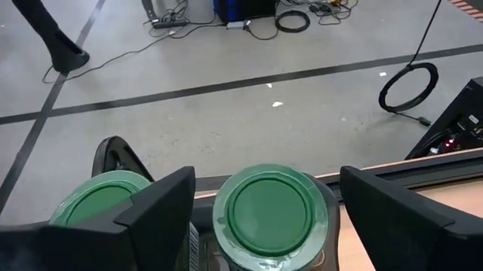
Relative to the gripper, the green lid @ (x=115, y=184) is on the left.
